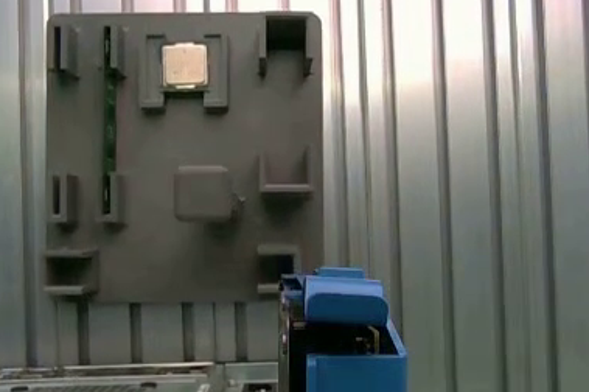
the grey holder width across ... 202 mm
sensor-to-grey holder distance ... 456 mm
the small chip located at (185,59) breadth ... 33 mm
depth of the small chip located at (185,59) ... 446 mm
